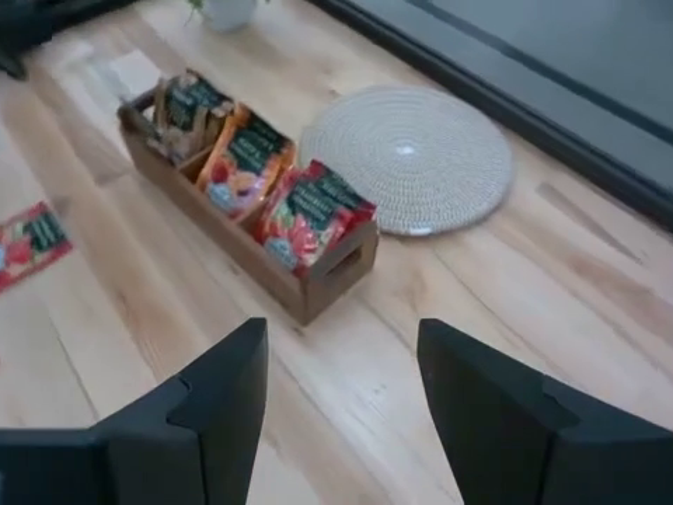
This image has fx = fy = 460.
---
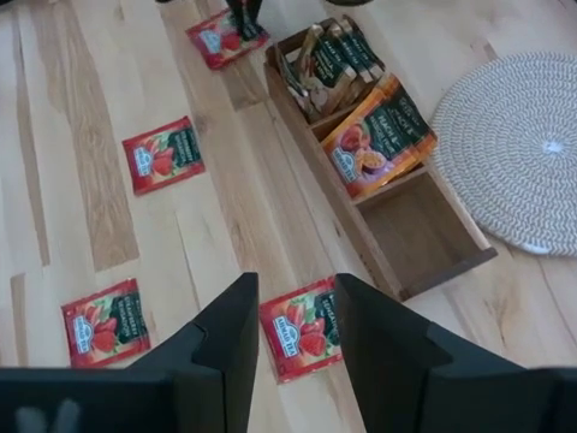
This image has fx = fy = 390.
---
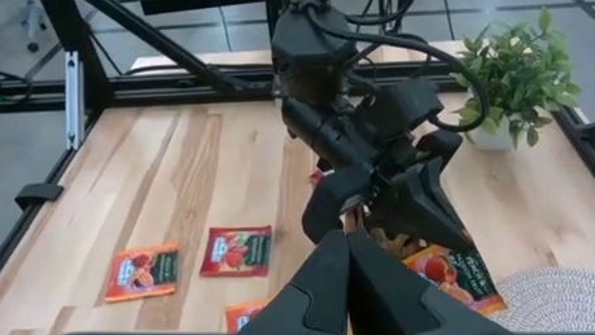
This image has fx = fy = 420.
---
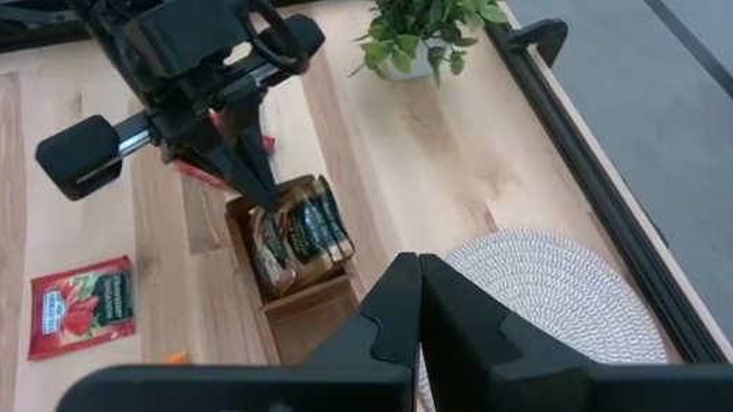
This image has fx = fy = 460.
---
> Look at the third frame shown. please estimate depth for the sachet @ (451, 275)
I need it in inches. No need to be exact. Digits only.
13
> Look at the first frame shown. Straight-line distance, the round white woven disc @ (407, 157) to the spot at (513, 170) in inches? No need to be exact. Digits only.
4
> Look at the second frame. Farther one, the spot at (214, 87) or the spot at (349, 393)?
spot at (214, 87)
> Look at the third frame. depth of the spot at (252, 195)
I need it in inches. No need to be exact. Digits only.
22
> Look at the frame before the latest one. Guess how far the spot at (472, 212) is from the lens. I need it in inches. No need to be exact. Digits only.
20
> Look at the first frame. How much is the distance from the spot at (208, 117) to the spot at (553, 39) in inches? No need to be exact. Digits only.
82
